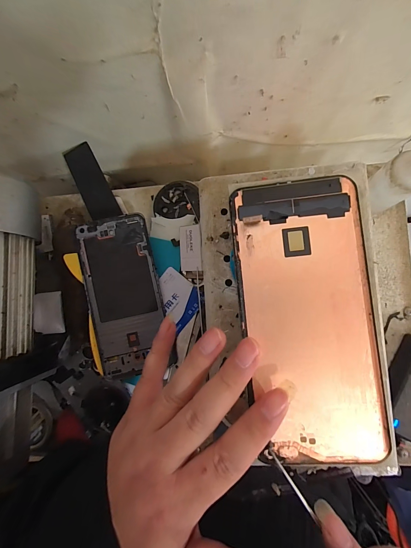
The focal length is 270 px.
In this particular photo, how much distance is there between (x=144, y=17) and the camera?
0.613 ft

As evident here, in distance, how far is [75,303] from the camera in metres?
0.29

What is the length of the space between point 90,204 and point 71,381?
20.0 centimetres

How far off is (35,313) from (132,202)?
166mm

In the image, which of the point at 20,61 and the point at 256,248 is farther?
the point at 20,61

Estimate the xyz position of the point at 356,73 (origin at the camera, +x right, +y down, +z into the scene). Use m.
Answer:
(0.137, -0.181, 0.239)

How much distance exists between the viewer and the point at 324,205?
15.6 cm

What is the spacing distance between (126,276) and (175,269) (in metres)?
0.05

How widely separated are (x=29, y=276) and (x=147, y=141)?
206 mm

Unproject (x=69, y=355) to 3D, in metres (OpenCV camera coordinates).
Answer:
(-0.149, 0.089, 0.292)

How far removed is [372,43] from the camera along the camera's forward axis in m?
0.21

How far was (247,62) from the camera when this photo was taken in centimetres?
22.6

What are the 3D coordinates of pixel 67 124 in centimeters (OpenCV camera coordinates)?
(-15.3, -16.7, 29.5)

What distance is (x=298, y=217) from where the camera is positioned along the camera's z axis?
159mm

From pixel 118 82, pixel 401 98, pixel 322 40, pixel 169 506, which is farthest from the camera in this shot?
pixel 401 98

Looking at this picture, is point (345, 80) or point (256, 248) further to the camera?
point (345, 80)

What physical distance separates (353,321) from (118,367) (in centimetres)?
22.3

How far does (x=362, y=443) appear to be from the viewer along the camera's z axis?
147 millimetres

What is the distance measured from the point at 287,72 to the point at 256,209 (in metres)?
0.17

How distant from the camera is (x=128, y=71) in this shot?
0.23 m

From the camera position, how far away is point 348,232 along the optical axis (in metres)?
0.15

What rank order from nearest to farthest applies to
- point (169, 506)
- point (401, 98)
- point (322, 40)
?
point (169, 506)
point (322, 40)
point (401, 98)
